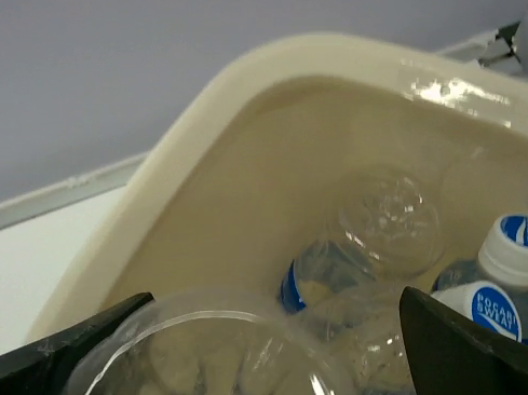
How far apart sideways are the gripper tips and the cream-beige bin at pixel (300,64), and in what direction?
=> 0.9 centimetres right.
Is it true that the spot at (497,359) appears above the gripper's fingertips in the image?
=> No.
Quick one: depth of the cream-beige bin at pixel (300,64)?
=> Roughly 17.3 centimetres.
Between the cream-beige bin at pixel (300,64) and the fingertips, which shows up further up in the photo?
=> The cream-beige bin at pixel (300,64).
